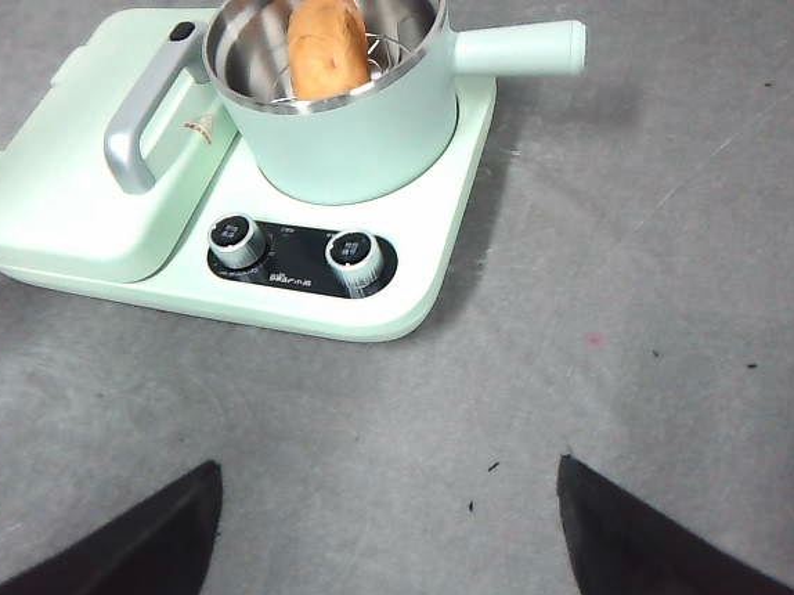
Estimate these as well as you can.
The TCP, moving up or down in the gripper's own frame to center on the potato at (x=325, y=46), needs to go 9.6 centimetres up.
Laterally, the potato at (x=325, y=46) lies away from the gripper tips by 3.9 centimetres left.
